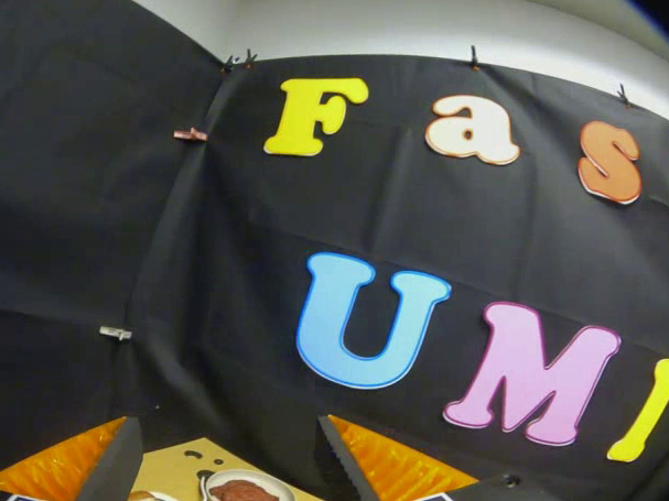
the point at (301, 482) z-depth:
692 mm.
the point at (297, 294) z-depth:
826 mm.
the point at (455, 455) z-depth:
615 mm.
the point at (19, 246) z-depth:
571 mm.
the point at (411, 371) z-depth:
699 mm.
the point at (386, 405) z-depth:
695 mm.
